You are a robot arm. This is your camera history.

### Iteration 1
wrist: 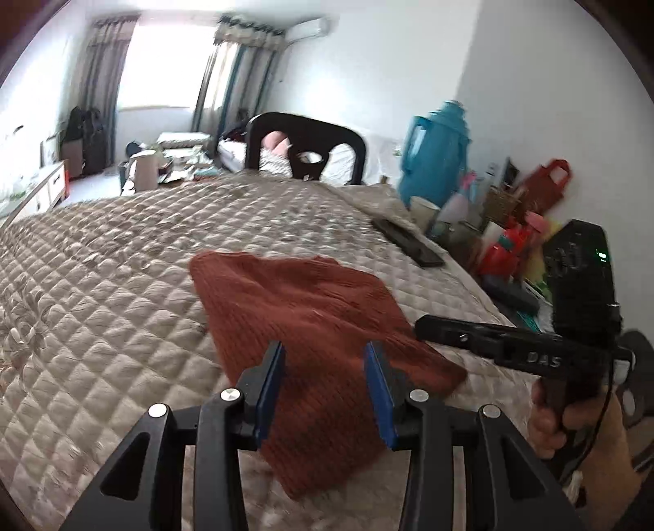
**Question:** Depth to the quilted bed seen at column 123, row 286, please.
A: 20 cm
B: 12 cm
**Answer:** A: 20 cm


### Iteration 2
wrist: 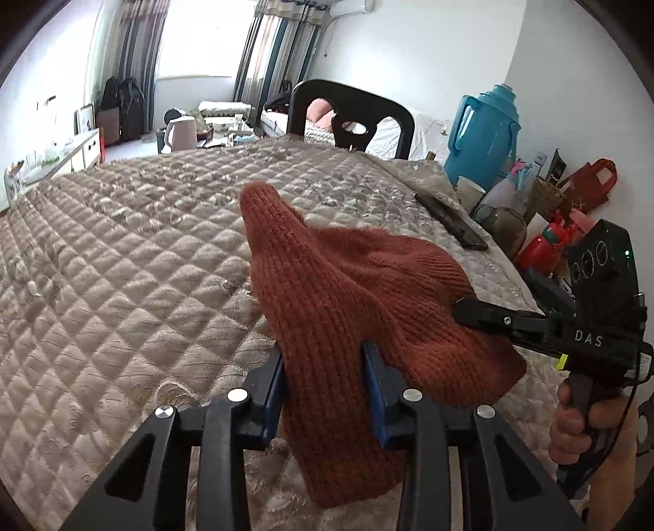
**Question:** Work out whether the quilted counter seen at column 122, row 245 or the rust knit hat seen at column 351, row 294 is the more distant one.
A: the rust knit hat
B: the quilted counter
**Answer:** B: the quilted counter

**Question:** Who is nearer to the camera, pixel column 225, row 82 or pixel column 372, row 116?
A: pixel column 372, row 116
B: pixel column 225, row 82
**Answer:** A: pixel column 372, row 116

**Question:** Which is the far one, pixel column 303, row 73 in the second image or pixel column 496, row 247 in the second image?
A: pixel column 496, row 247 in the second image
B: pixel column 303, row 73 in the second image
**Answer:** B: pixel column 303, row 73 in the second image

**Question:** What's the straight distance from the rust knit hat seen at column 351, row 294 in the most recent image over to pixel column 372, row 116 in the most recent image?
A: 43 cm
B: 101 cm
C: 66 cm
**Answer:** C: 66 cm

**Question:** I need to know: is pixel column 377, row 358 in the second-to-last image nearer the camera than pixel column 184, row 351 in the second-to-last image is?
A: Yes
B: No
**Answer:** A: Yes

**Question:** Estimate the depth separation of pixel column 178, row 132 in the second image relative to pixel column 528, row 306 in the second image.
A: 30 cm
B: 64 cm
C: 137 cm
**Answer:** B: 64 cm

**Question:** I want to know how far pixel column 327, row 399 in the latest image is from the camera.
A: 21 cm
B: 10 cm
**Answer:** B: 10 cm

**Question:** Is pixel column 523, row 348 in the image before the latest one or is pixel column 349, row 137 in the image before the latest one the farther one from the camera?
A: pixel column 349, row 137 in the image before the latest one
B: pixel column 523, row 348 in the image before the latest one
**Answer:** A: pixel column 349, row 137 in the image before the latest one

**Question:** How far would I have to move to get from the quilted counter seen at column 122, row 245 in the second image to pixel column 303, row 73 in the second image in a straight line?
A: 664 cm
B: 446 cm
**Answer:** B: 446 cm

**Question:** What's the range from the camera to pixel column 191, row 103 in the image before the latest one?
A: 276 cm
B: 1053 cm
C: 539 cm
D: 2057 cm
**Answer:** A: 276 cm

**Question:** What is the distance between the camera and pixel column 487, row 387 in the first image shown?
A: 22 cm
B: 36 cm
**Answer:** A: 22 cm

